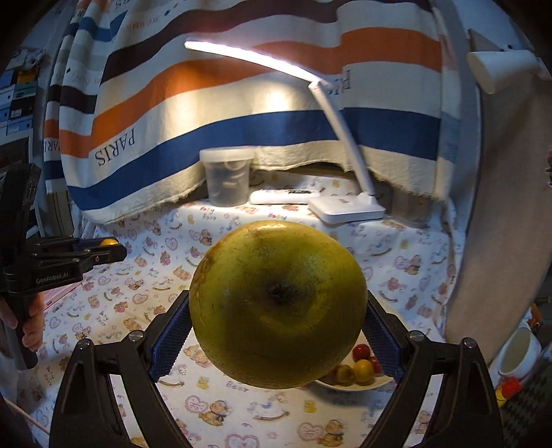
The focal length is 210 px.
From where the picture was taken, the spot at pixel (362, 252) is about 0.35 m away.
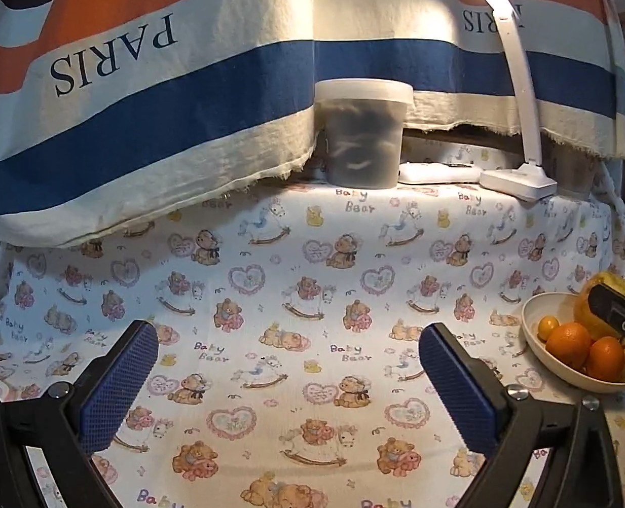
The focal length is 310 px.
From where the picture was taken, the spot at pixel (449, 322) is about 0.32 m away.
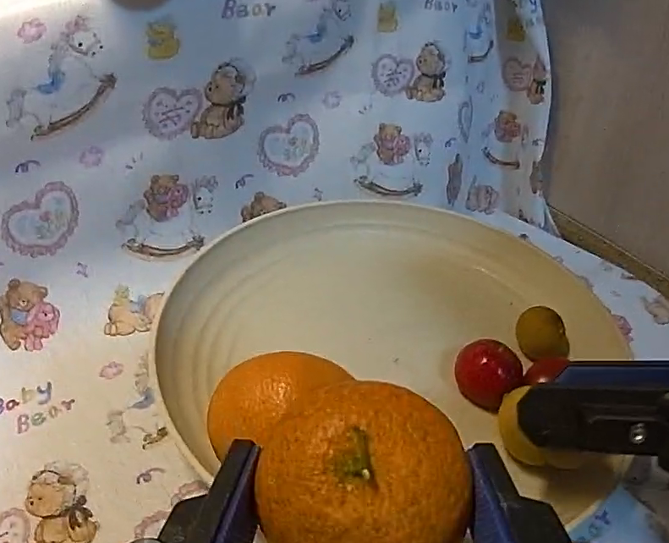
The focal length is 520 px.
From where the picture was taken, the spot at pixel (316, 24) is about 0.24 m away.
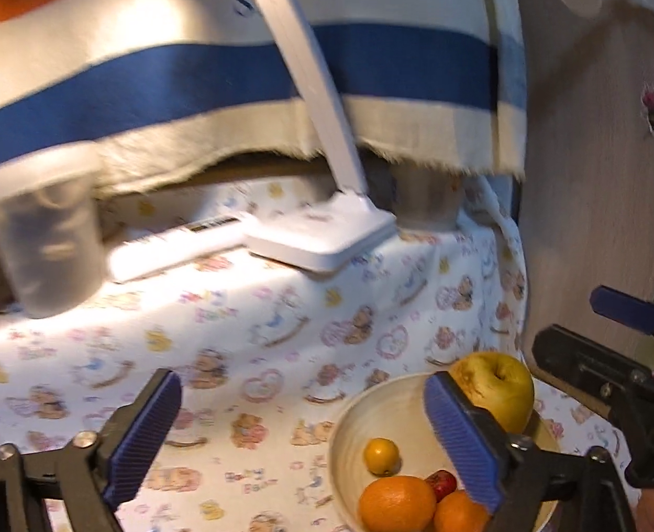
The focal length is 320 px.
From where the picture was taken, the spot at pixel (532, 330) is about 0.35 m away.
